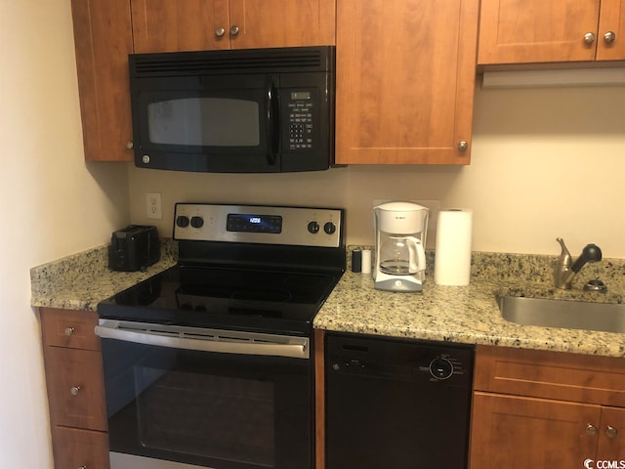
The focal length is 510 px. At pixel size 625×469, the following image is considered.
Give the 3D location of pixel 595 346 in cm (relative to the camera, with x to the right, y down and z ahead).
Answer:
(75, 30, 136)

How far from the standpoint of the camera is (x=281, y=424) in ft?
5.20

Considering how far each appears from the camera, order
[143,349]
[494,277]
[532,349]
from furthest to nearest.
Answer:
[494,277], [143,349], [532,349]

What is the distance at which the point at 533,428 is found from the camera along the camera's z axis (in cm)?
146

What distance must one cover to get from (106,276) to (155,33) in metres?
0.93

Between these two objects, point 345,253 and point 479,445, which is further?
point 345,253

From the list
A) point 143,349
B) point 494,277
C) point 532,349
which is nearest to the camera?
point 532,349

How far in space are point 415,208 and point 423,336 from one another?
50cm

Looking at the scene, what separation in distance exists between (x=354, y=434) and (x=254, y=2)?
4.68ft

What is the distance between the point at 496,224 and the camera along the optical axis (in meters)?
1.96

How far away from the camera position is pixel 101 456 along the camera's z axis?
72.6 inches

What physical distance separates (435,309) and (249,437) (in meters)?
0.72

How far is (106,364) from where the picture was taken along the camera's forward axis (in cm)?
173

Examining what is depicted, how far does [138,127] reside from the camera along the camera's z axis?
1852 millimetres

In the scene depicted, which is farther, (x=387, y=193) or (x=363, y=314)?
(x=387, y=193)

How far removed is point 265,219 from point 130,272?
58 centimetres

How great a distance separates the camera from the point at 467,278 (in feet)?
6.17

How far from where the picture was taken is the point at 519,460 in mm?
1486

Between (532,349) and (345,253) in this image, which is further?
(345,253)

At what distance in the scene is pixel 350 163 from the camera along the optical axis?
1748 millimetres

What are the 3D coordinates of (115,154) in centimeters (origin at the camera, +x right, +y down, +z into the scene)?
(-74, -30, 193)

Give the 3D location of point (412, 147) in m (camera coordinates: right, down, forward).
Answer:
(0.33, -0.29, 1.69)

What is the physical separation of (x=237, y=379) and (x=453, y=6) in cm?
134
